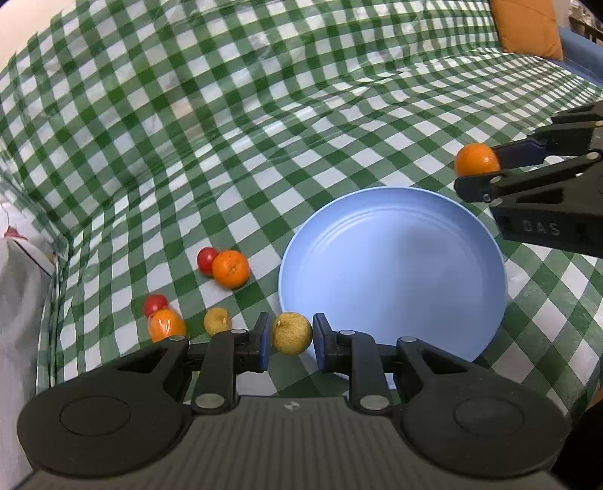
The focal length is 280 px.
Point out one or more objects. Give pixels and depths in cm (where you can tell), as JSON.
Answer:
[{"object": "light blue plate", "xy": [392, 264], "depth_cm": 24.9}, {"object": "small yellow-brown fruit", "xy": [292, 333], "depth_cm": 14.1}, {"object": "orange cushion", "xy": [528, 26]}]

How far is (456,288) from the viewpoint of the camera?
0.703 feet

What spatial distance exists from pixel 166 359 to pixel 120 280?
0.32 m

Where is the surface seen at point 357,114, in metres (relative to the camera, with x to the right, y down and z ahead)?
(0.106, -0.231, 0.423)

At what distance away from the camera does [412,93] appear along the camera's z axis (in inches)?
17.36

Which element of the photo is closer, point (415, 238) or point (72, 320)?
point (415, 238)

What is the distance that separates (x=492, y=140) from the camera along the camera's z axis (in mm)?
322

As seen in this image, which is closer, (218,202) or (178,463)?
(178,463)

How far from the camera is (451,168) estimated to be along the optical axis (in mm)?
313

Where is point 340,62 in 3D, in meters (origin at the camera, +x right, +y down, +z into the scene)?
(0.099, -0.406, 0.497)

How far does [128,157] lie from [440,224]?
506 millimetres

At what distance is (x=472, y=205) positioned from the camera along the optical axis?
26.8cm

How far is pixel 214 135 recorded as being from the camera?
48.4cm

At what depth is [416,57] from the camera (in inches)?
20.65

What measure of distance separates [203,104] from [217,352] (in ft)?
1.61

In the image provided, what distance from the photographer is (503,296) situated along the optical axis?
0.17m

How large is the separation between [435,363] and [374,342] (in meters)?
0.02

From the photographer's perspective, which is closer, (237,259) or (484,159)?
(484,159)
